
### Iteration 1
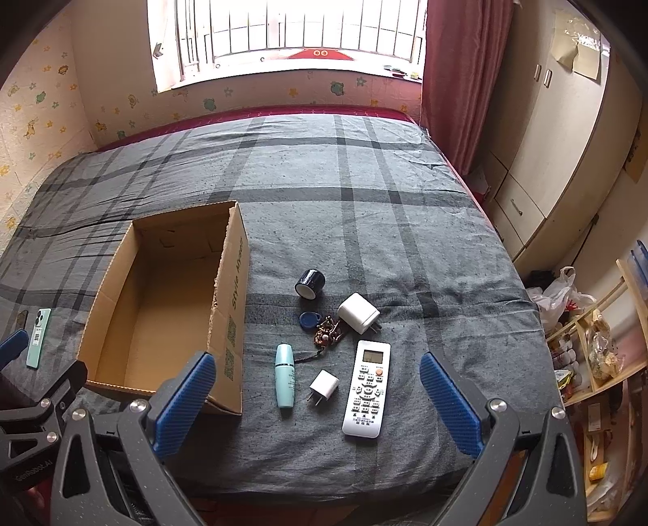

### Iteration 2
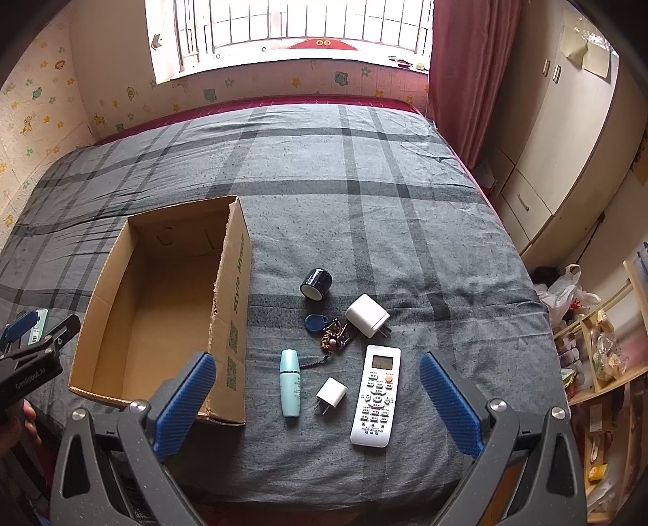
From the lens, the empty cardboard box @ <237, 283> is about 312 mm away.
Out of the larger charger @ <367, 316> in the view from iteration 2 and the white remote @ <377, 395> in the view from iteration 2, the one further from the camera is the larger charger.
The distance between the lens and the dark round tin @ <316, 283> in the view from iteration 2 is 351 mm.
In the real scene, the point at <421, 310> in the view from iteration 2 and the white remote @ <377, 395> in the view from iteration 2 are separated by 146 mm, point to point.
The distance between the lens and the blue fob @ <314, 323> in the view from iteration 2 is 347 mm.
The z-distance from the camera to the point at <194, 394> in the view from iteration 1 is 90 mm.
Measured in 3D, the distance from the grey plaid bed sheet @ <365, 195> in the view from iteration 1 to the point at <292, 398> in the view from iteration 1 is 462 mm.
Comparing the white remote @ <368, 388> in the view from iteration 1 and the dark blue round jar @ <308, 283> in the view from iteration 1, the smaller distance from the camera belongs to the white remote.
